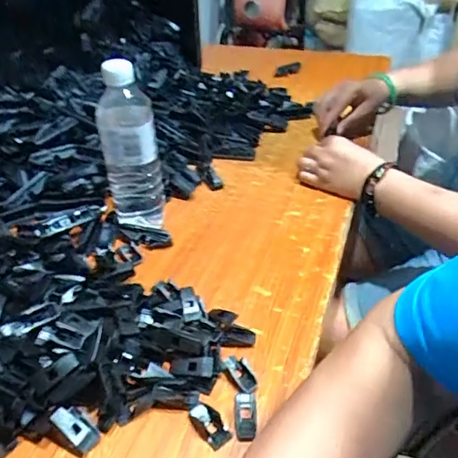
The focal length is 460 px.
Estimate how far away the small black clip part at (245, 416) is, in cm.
39.2
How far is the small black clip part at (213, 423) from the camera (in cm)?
38.4
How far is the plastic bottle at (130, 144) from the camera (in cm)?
56.6
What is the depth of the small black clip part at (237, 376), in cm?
42.2
